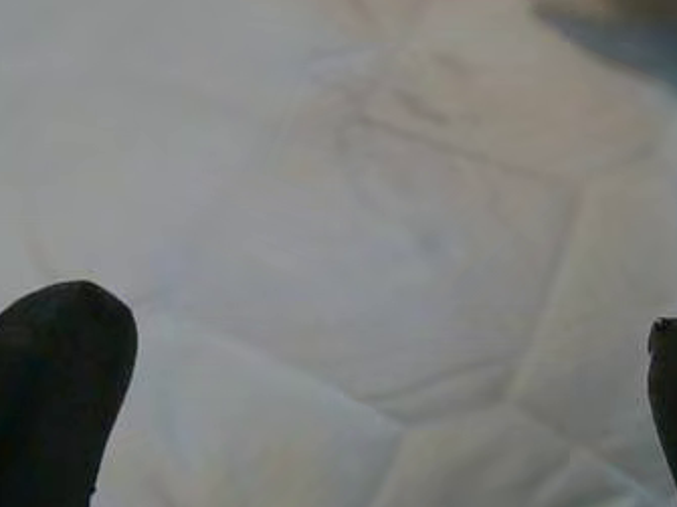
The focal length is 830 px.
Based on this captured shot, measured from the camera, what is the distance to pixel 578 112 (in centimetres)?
33.5

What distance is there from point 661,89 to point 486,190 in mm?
87

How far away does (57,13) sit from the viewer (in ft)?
1.22

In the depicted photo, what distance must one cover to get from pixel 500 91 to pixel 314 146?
79 millimetres

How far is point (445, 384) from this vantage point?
291mm

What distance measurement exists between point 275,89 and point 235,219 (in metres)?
0.07

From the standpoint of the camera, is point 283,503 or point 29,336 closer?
point 29,336

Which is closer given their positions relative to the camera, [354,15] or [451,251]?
[451,251]

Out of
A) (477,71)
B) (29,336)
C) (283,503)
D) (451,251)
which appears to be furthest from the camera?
(477,71)

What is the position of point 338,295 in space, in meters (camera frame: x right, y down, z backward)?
(0.000, 0.015, -0.297)

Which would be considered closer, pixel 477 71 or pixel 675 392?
pixel 675 392

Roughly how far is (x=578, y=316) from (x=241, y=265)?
122 mm

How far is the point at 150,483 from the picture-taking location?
266 mm

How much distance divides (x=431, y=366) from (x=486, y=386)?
0.067 feet

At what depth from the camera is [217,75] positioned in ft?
1.14

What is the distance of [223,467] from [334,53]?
17.7 centimetres

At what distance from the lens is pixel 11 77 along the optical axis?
351 mm

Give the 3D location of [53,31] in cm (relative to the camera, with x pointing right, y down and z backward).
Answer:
(-12.4, -9.7, -36.6)

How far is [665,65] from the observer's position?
34.5 centimetres

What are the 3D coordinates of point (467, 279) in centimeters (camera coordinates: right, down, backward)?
(4.6, 0.9, -30.3)

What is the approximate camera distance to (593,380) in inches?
11.81

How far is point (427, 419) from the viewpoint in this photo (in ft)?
0.94

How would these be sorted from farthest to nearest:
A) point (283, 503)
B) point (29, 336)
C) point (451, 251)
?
point (451, 251), point (283, 503), point (29, 336)
